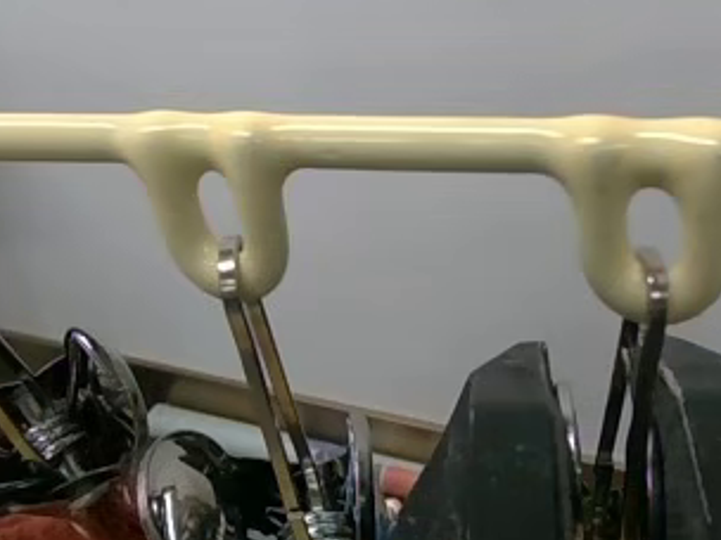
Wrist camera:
front-most of the spot at (712, 529), the spot at (349, 131): the spot at (712, 529)
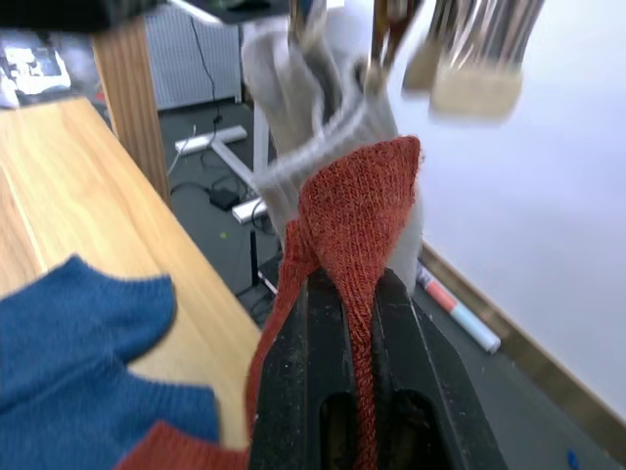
front-most of the spot at (52, 263), the rust red sock at (357, 196): the rust red sock at (357, 196)
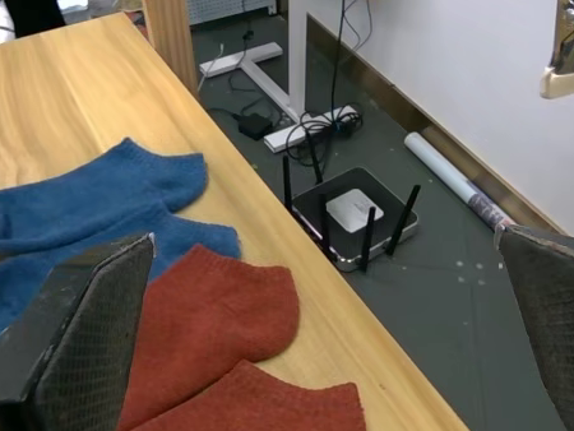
front-most of the spot at (412, 123), the spot at (230, 170): the spot at (230, 170)
